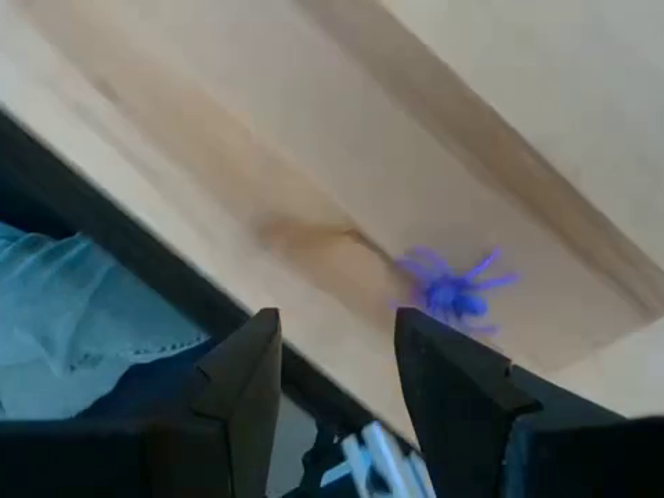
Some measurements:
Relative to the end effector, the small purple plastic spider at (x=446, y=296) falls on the right.
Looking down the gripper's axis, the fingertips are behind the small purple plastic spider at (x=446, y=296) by 1.9 cm.
